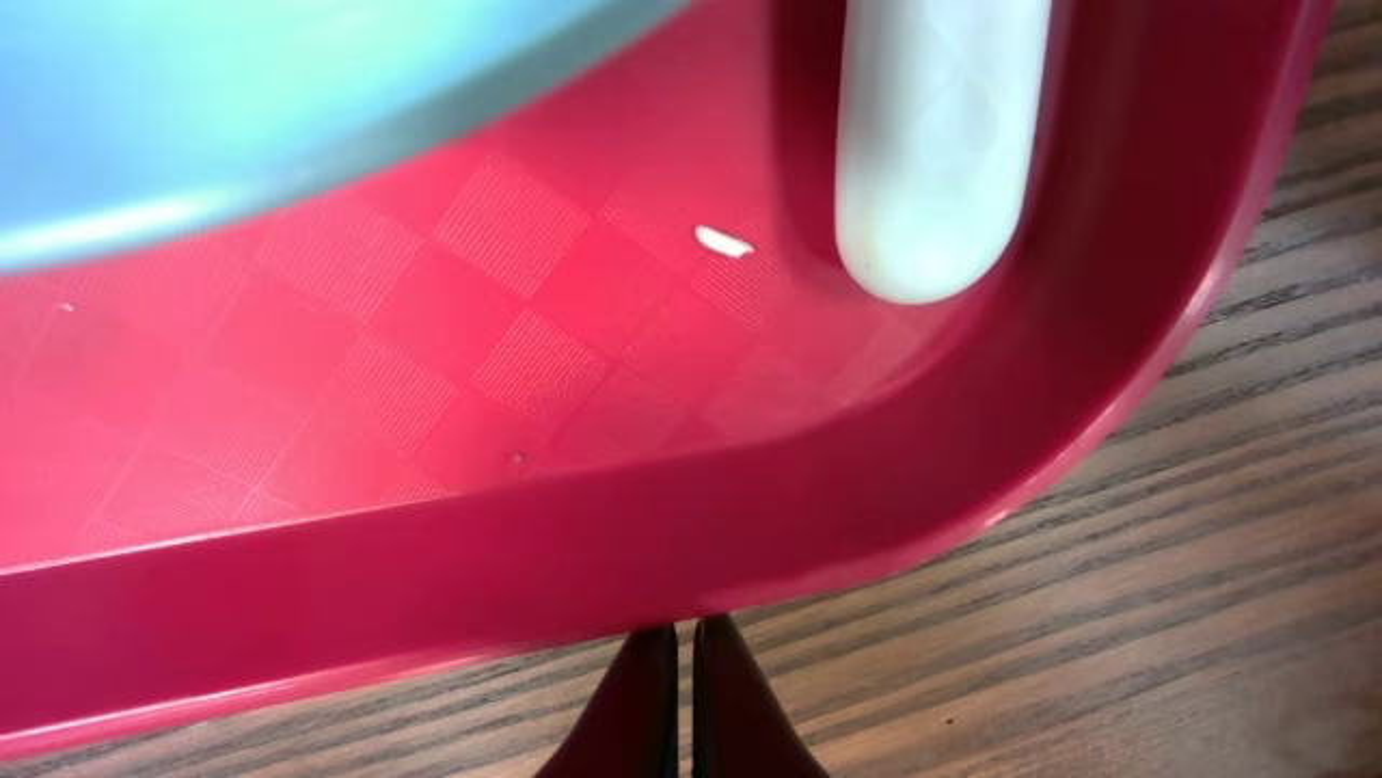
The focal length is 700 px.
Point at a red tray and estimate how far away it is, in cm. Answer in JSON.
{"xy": [428, 428], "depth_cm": 8.9}
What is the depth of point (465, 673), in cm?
10.8
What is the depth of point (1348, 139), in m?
0.095
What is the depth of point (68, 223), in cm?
7.2
